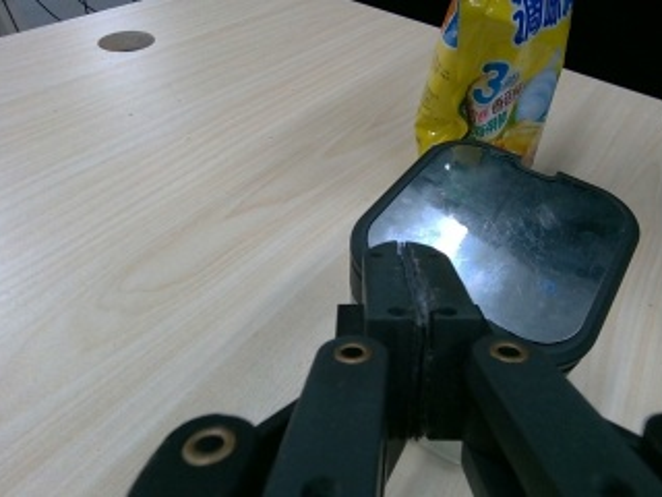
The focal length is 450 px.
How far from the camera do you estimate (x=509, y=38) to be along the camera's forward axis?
0.19 m

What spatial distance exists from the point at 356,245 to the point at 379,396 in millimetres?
70

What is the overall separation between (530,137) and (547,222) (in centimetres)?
13.6

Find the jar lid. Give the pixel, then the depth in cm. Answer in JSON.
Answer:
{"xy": [518, 226], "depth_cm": 12.8}

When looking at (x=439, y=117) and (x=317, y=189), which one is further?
(x=317, y=189)

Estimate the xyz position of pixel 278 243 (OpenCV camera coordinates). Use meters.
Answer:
(-0.029, -0.003, 0.254)

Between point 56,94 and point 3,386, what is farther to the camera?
point 56,94

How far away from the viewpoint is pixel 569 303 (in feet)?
0.33

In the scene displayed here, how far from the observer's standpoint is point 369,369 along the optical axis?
6.7 cm

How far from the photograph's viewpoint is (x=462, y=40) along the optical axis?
19.3 cm

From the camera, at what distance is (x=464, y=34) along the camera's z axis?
19.1 cm

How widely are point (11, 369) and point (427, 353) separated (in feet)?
0.64

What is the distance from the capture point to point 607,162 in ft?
1.05

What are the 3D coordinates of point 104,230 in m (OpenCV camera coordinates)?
(-0.124, -0.010, 0.257)

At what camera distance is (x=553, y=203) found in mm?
137

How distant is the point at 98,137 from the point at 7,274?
0.405ft

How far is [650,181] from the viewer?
307 millimetres

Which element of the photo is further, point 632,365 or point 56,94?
point 56,94
